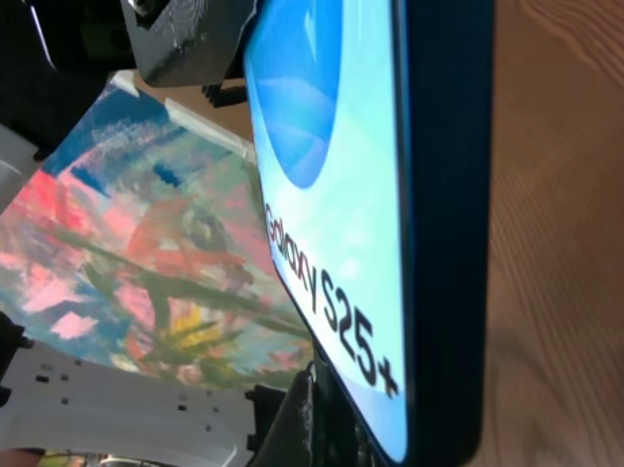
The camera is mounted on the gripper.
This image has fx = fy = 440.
(1) Tell me how to nudge the arm so it's aiming right at the phone seen at 369,69.
A: right: 4 mm, down: 69 mm B: right: 4 mm, up: 69 mm
Solution: B
(2) How far into the scene is the phone seen at 369,69, counting from the camera?
A: 161 mm B: 100 mm C: 38 mm D: 62 mm
Solution: C
